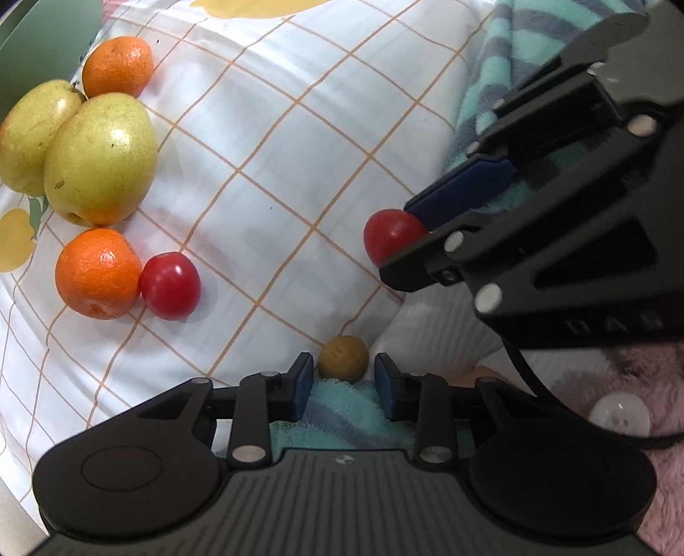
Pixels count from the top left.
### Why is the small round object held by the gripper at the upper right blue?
The small round object held by that gripper is red, not blue.

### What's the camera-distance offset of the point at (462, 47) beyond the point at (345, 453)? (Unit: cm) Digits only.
9.4

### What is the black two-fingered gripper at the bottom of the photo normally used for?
It is normally used for grasping and holding objects.

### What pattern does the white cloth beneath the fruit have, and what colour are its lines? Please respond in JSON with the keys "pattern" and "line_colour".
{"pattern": "grid of crossing lines", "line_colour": "light brown"}

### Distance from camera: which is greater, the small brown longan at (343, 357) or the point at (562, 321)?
small brown longan at (343, 357)

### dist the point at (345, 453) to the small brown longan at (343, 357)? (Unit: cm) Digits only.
9.3

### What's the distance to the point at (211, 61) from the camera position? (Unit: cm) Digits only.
14.3

